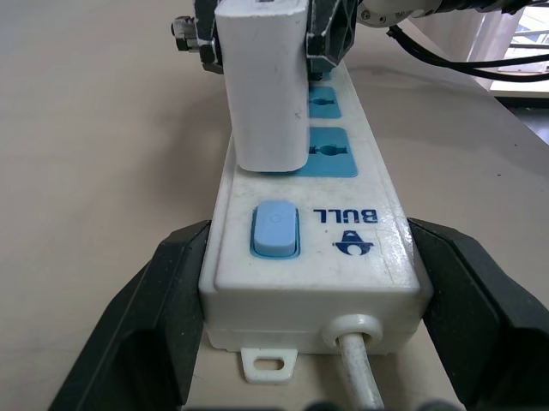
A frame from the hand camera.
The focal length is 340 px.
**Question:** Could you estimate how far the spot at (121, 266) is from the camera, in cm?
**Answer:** 12.3cm.

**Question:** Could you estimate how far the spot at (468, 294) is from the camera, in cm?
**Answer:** 6.7cm.

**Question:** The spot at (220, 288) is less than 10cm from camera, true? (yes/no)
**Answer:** Yes.

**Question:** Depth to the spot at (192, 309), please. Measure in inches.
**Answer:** 3.0in.

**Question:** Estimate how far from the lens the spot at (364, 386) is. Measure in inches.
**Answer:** 3.1in.

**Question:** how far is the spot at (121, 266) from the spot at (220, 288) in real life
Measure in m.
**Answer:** 0.062m.

